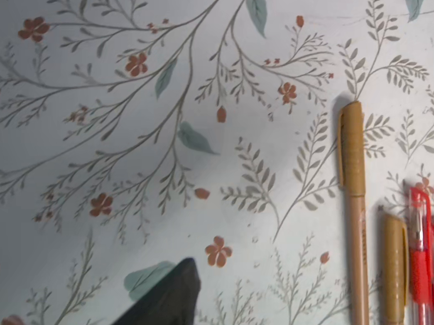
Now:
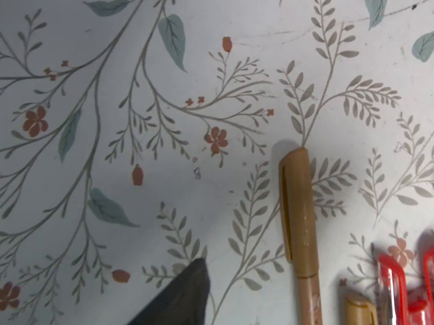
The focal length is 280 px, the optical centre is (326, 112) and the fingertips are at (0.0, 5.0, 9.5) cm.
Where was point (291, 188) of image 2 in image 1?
[347, 129]
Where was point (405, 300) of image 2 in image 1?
[429, 219]
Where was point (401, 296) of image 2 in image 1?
[427, 215]
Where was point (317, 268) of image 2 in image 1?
[364, 192]
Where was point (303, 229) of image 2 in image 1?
[355, 160]
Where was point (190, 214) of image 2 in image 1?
[262, 148]
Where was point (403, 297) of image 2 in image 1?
[428, 216]
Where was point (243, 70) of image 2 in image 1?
[311, 42]
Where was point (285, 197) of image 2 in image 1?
[341, 136]
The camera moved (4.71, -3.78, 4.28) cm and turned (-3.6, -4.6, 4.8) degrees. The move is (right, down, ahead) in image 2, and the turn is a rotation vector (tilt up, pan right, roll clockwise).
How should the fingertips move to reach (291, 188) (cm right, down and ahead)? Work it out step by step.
Same point in image 1: (347, 129)
Lens distortion: small
Corrected for the turn = (347, 129) rotated by (3.6, 4.6, -4.8) degrees = (370, 109)
Shift in x = 370 − 291 = 79 px
Pixels from centre = 370 − 326 = 44 px
Depth = (focal length × move right − pixels from centre × move ahead) / shift = (280 × 4.71 − 44 × 4.28) / 79 = (1318.8 − 188.32) / 79 = 1130.48 / 79 = 14.3 cm
Right of the camera ≈ -1.8 cm
Down from the camera ≈ 3.6 cm
From the fingertips = (right, down, depth) − fingertips = (-1.8, 3.6, 14.3) − (0.0, 5.0, 9.5) = (-1.8, -1.4, 4.8) cm
Between the fingers? no
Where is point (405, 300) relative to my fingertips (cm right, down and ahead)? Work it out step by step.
Same point in image 1: (429, 219)
Lens distortion: small
Corrected for the turn = (429, 219) rotated by (3.6, 4.6, -4.8) degrees = (461, 193)
Shift in y = 193 − 300 = -107 px
Pixels from centre = 193 − 112 = 81 px
Depth = (focal length × move down − pixels from centre × move ahead) / shift = (280 × (-3.78) − 81 × 4.28) / (-107) = (-1058.4 − 346.68) / (-107) = -1405.08 / (-107) = 13.1 cm
Right of the camera ≈ 3.7 cm
Down from the camera ≈ 8.2 cm
From the fingertips = (right, down, depth) − fingertips = (3.7, 8.2, 13.1) − (0.0, 5.0, 9.5) = (3.7, 3.2, 3.6) cm
Between the fingers? no
